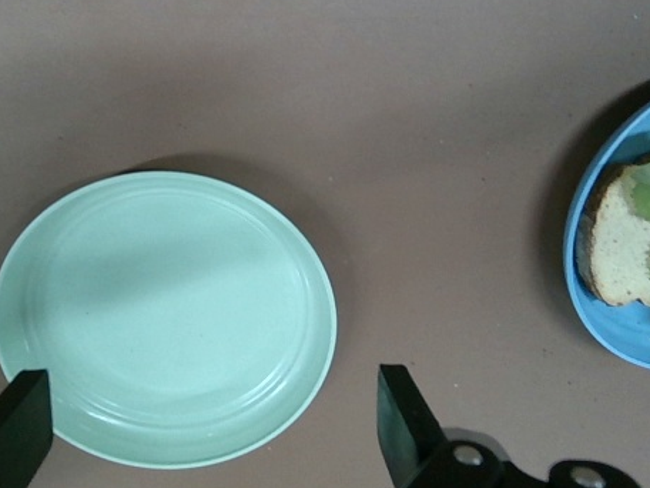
> Right or left: which way to slide the gripper toward the mint-green plate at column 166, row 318?
Left
> what's the forward distance to the mint-green plate from the fingertips along the gripper's pointing direction
Answer in inches. A rough figure will do.
Approximately 7 inches
